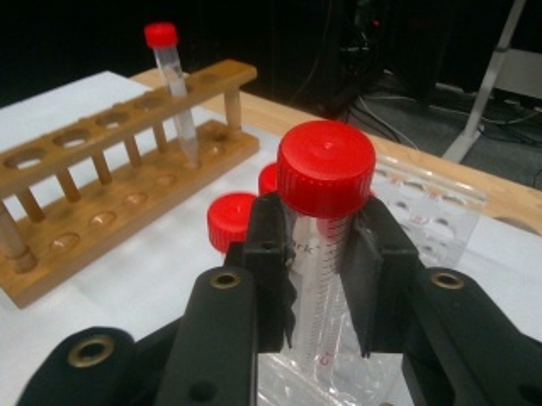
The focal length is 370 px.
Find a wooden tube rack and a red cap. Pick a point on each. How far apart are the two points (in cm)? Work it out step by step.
Wooden tube rack: pixel (36, 248), depth ~ 25.5 cm
Red cap: pixel (327, 157), depth ~ 6.8 cm
Difference in the image plane ~ 18.1 cm
Depth difference = 25.5 - 6.8 = 18.7 cm
Distance = sqrt(difference in the image plane**2 + depth difference**2) = sqrt(18.1**2 + 18.7**2) = 26.0 cm
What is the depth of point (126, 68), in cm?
131.6
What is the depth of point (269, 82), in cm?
159.4
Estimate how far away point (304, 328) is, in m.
0.106
